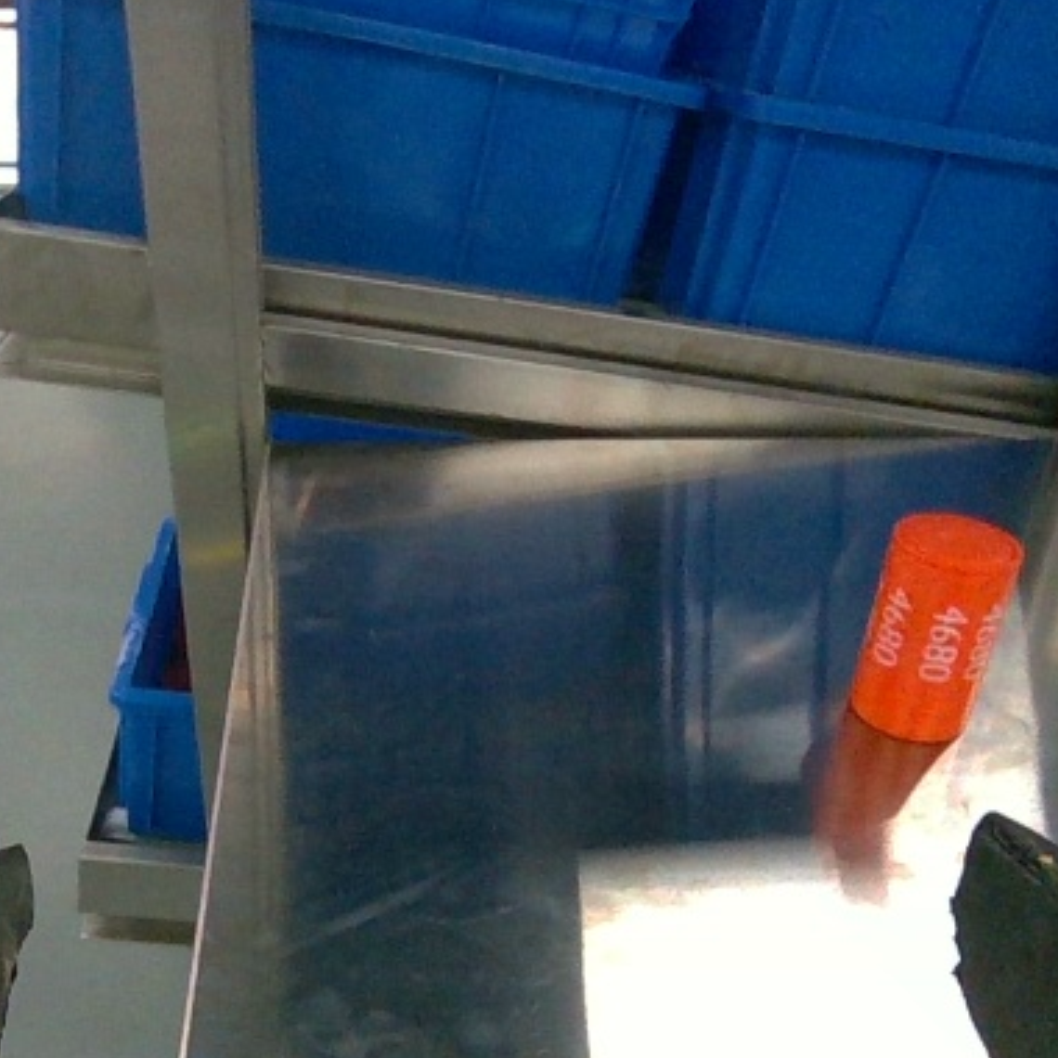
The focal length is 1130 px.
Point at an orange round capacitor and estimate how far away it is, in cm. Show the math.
Pixel: (950, 563)
Opposite edges: (900, 735), (967, 517)
Apparent size = √((967 − 900)² + (735 − 517)²) = 228 px
Physical size ≈ 9.2 cm
Distance = focal length × physical size / apparent size = 1130 × 9.2 / 228 = 45.6 cm
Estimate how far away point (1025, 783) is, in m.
0.440
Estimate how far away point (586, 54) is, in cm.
76.0
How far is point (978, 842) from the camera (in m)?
0.099
